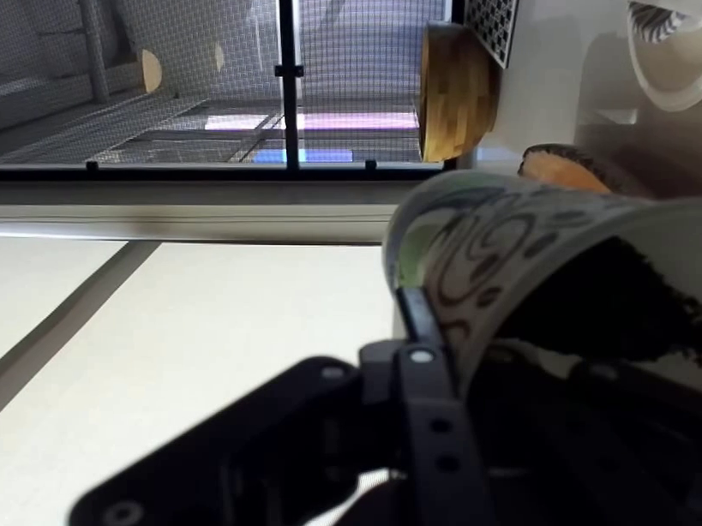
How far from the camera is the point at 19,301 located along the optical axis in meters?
1.32

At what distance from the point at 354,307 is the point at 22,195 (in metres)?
1.02

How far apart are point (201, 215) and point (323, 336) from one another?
584 mm

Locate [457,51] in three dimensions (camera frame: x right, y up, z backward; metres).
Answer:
(0.203, 0.407, -1.233)

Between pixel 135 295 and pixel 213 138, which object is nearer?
pixel 135 295

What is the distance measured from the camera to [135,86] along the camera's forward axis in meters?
2.36

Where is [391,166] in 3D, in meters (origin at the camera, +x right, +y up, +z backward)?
(0.112, 0.275, -1.810)

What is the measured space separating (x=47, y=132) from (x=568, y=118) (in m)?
2.23

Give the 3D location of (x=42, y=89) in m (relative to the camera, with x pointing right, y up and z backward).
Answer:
(-1.199, 0.675, -2.380)

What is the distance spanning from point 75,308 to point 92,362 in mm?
230

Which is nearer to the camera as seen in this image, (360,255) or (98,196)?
(360,255)

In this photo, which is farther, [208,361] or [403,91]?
[403,91]

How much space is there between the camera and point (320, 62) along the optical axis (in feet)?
6.74

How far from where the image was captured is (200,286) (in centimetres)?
139.2

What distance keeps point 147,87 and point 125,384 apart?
1.61 m

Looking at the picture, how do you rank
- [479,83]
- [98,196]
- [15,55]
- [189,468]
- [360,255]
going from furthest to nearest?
[15,55] > [98,196] > [360,255] > [479,83] > [189,468]

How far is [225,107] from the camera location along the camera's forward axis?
2.25m

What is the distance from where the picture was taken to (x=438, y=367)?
4.96 inches

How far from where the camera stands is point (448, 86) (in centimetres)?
122.4

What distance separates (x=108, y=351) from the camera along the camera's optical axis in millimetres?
1143

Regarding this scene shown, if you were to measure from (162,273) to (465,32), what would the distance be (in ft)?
2.77

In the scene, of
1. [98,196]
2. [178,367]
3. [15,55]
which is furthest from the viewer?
[15,55]

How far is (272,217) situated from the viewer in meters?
1.62
